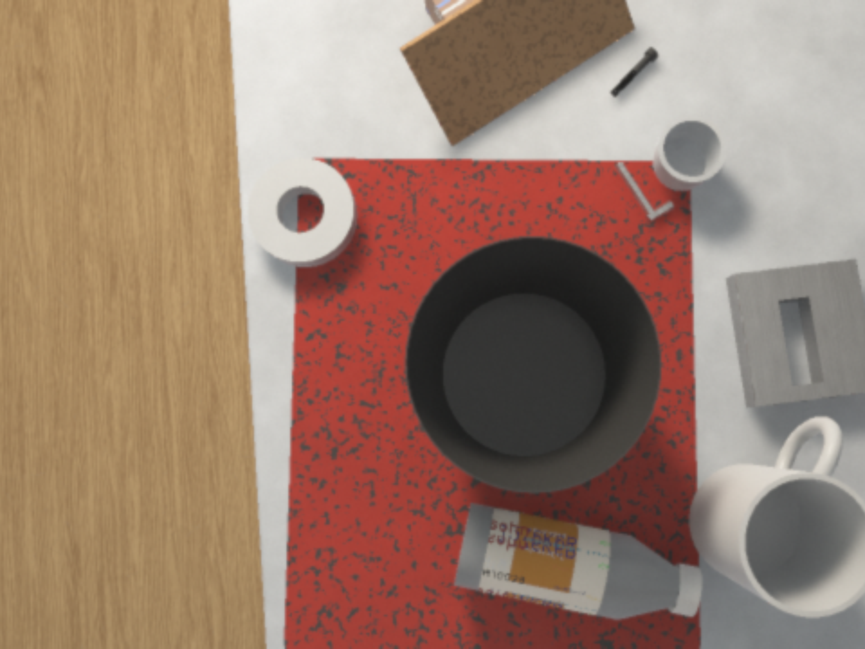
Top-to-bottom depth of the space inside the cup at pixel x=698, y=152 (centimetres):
2.9 cm
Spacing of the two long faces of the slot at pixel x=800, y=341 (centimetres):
2.1 cm
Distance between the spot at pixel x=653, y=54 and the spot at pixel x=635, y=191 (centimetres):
9.8 cm
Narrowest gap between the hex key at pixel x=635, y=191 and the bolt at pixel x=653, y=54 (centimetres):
4.6 cm
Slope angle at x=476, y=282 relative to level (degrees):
82 degrees
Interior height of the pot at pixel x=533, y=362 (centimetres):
10.8 cm
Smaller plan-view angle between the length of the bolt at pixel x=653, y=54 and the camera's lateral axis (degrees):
46 degrees
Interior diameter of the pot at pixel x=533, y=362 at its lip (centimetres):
13.9 cm
